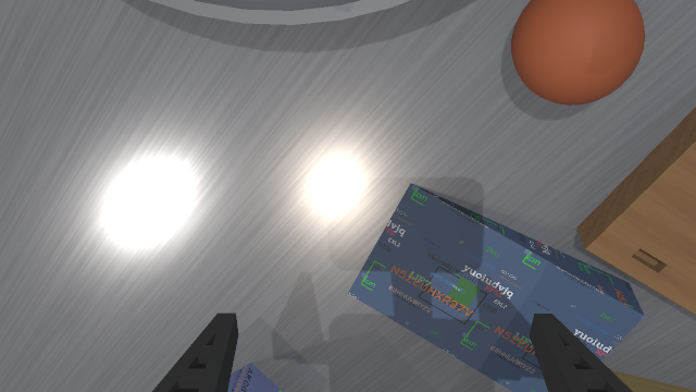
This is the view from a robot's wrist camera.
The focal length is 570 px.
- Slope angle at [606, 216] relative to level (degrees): 90
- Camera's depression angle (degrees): 60
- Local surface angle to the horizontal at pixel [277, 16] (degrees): 1
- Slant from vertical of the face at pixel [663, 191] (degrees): 90
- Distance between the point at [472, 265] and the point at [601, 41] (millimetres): 111
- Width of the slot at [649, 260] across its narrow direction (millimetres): 5
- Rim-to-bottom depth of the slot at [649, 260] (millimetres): 5
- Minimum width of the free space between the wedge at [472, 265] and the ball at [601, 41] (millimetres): 61
